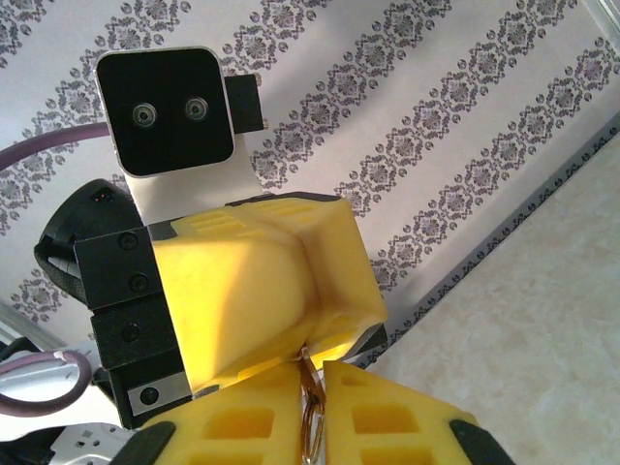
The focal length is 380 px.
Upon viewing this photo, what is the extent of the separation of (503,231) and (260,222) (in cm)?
67.7

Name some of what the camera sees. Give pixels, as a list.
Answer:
- key (312, 412)

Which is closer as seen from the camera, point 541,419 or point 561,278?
point 541,419

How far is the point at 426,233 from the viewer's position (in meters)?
0.659

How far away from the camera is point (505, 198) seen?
0.653 m

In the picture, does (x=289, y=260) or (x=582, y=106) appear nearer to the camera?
(x=289, y=260)

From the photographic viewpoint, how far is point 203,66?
13.6 centimetres

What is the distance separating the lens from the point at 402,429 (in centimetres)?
7.2

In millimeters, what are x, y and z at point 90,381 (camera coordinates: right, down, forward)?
(-151, 100, 260)

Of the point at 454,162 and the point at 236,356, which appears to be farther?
the point at 454,162

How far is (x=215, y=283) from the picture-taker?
7.5 centimetres

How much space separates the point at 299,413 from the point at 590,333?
1.422 feet

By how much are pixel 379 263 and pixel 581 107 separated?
0.421 m

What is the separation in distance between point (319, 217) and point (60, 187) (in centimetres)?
64.6

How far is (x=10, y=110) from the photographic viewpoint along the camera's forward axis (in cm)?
56.0

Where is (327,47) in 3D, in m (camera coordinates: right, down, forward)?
(0.027, -0.284, 0.570)

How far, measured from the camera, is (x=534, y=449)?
0.349m

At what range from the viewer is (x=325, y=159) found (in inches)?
24.14
